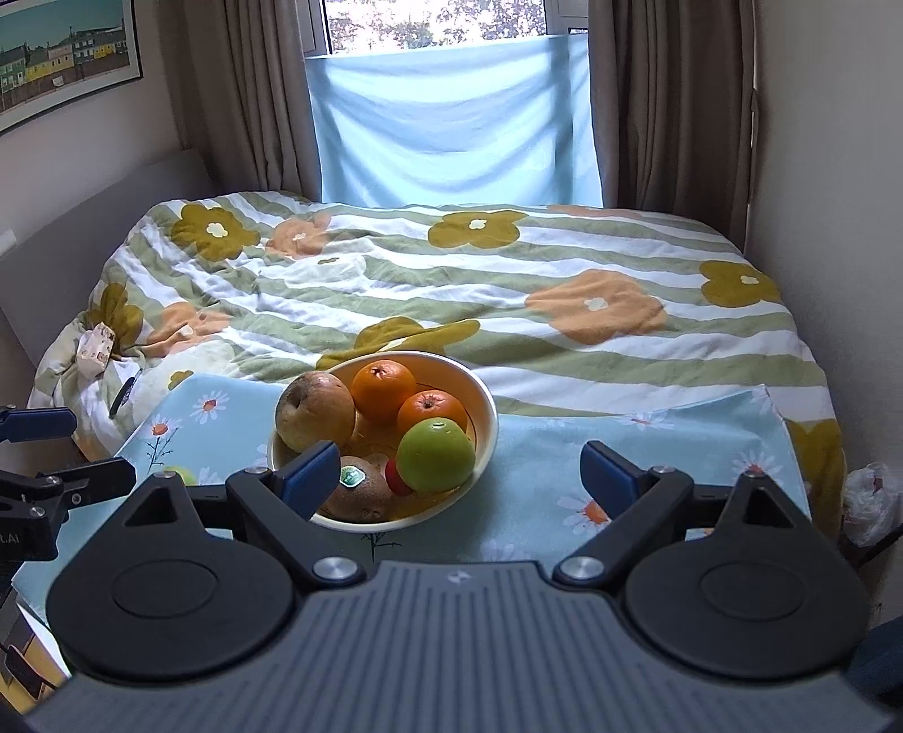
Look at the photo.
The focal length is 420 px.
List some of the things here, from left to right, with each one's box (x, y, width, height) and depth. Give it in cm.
light blue window cloth: [14, 375, 795, 244], 31.3 cm
striped floral bedding: [30, 192, 814, 341], 82.1 cm
brown curtain: [159, 0, 162, 201], 123.6 cm
round fruit bowl: [268, 351, 230, 182], 36.6 cm
yellowish brown round fruit: [275, 371, 81, 82], 32.3 cm
light blue window cloth: [306, 34, 296, 174], 139.0 cm
brown kiwi: [321, 456, 73, 67], 28.8 cm
orange fruit: [350, 360, 68, 63], 36.4 cm
small red fruit: [385, 458, 28, 39], 31.0 cm
green apple: [395, 418, 80, 75], 28.2 cm
orange fruit: [396, 389, 72, 46], 34.0 cm
brown curtain: [589, 0, 165, 247], 103.0 cm

